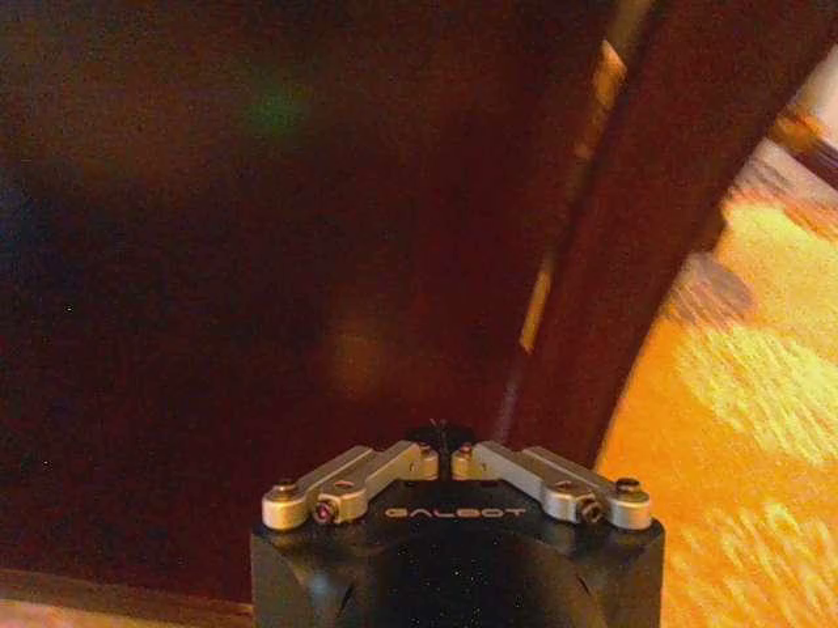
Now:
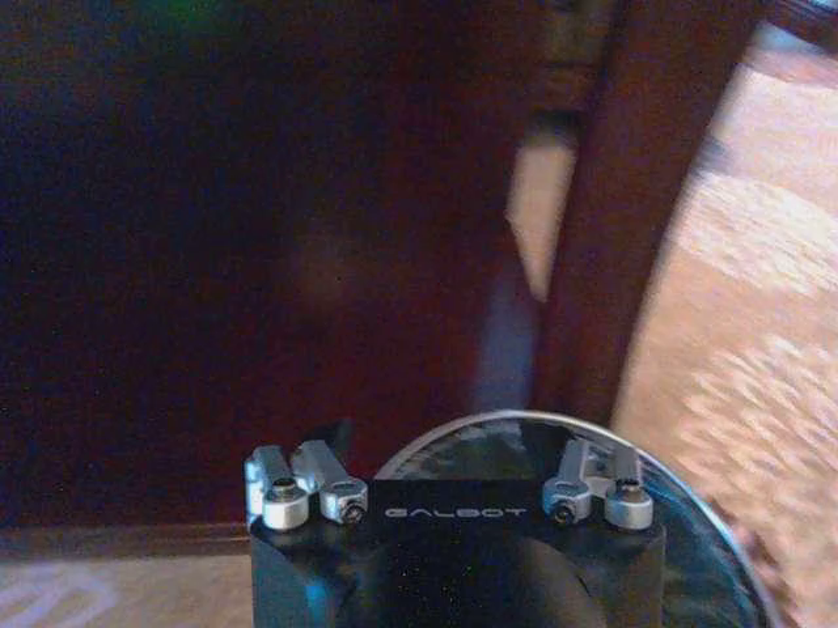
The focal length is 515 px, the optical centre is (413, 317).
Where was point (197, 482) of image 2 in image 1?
[188, 555]
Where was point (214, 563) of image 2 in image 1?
out of view
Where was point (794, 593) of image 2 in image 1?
out of view
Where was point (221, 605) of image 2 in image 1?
out of view
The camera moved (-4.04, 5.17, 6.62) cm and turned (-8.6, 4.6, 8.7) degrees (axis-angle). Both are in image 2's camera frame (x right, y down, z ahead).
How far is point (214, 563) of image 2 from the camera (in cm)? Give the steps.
Match in image 1: out of view, so can't triangulate
Depth by eye ≈ 52.5 cm
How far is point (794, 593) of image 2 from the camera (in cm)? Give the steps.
Match in image 1: out of view, so can't triangulate
Depth by eye ≈ 52.3 cm
